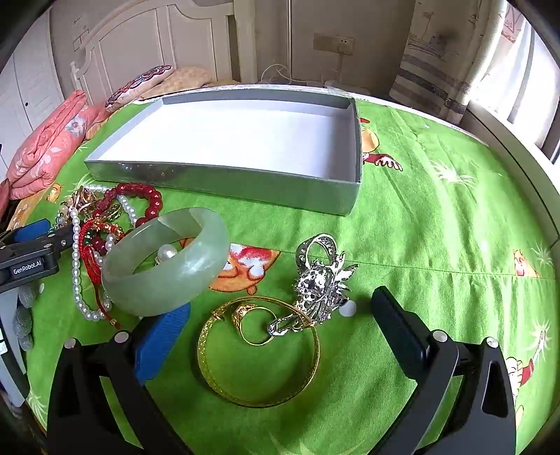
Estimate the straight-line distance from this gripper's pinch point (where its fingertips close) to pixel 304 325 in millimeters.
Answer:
31

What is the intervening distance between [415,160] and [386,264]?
0.472 ft

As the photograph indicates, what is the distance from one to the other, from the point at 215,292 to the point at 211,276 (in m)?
0.04

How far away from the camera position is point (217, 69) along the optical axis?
0.80m

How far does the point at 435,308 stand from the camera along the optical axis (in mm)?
103

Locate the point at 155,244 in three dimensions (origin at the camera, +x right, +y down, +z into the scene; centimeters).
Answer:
(-8.3, 0.9, 12.5)

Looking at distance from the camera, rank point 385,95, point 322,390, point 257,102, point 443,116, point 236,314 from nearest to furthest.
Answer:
point 322,390, point 236,314, point 257,102, point 443,116, point 385,95

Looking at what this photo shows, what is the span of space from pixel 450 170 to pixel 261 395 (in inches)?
10.90

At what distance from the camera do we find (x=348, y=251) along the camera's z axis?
13.0cm

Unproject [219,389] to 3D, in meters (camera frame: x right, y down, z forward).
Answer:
(-0.031, 0.079, 0.084)

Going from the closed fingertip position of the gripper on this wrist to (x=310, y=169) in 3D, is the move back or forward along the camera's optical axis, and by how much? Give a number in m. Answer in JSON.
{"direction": "forward", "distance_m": 0.045}

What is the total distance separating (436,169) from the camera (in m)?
0.19

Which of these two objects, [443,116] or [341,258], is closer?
[341,258]

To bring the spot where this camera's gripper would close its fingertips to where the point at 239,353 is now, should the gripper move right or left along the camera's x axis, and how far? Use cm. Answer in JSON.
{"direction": "left", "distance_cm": 2.3}

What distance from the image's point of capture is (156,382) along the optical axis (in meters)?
0.08

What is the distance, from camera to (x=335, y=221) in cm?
14.4

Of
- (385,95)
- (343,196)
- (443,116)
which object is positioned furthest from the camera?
(385,95)

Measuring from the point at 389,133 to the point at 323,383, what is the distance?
267mm

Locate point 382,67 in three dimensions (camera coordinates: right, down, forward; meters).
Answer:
(0.450, -0.733, 0.671)

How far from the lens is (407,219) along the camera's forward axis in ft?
0.47

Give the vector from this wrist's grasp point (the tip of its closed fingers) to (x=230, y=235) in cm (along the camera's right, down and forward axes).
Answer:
(-3.5, -3.4, 1.0)

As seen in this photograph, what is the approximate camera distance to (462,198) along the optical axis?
160 mm

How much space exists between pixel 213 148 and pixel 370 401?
0.24 m

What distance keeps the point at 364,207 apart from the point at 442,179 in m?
0.12

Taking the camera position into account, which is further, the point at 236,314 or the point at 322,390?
the point at 236,314

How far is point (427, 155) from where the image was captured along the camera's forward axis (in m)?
0.20
